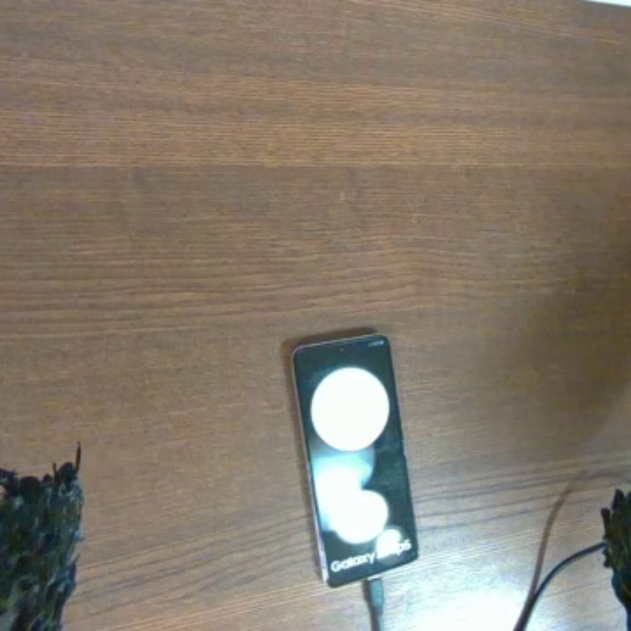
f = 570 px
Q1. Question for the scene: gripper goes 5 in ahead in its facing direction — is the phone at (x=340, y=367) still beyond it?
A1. yes

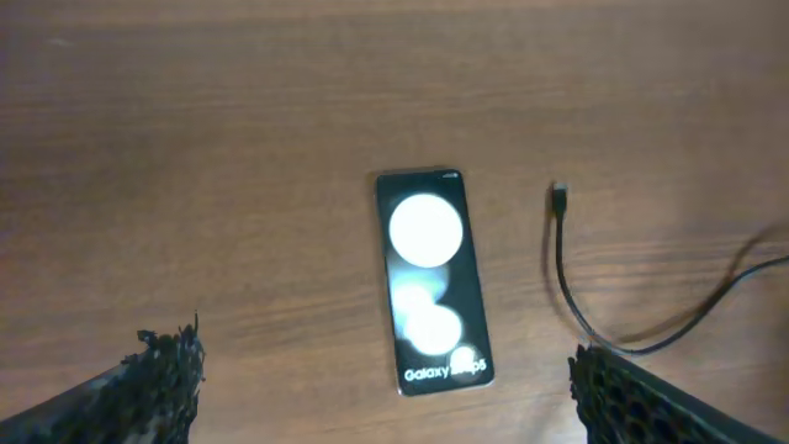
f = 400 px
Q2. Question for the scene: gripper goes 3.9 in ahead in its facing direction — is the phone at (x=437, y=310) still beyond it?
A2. yes

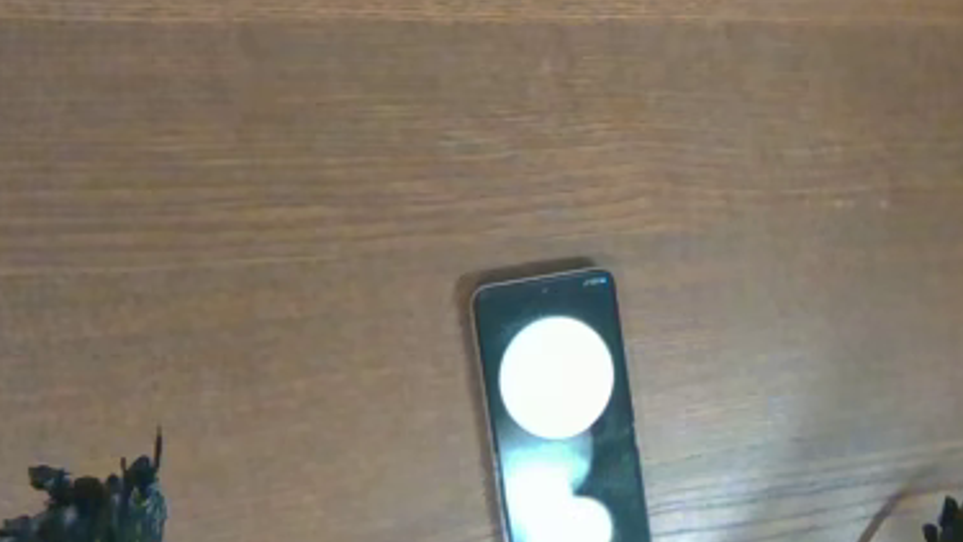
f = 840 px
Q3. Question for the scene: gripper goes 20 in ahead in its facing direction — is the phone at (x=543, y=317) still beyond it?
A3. no

